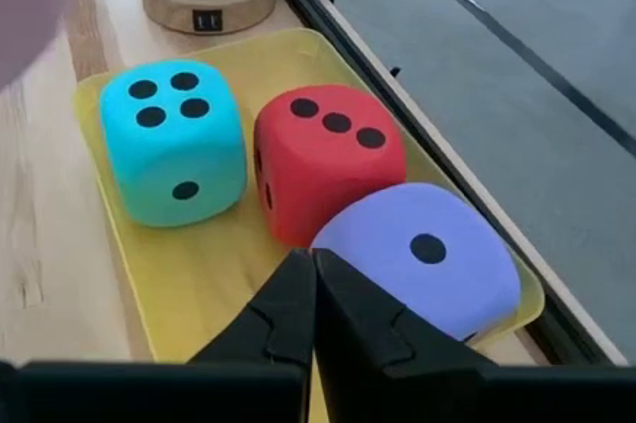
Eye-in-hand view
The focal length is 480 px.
The left/right gap between the gripper fingers and the yellow tray at pixel (181,304) measures 64 mm to the left.
The yellow tray at pixel (181,304) lies ahead of the gripper tips, along the gripper axis, by 150 mm.
The distance between the lens and the cyan die at pixel (169,140) is 265 mm.
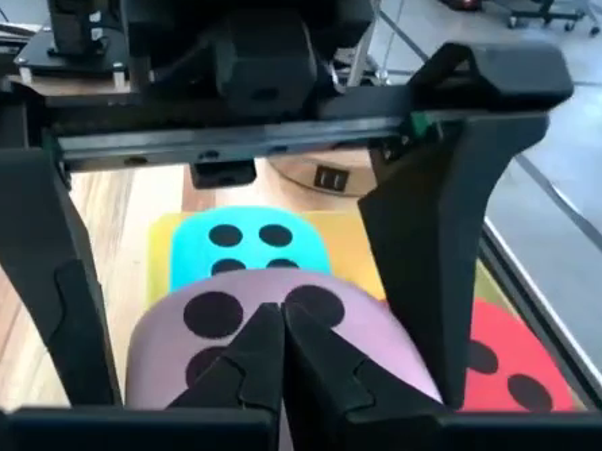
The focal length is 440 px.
The left/right gap between the gripper fingers and the red die at pixel (494,357) measures 95 mm to the right.
The cyan die at pixel (244,250) lies ahead of the gripper tips, along the gripper axis, by 102 mm.
The distance between the lens and the red die at pixel (494,357) is 180 mm.
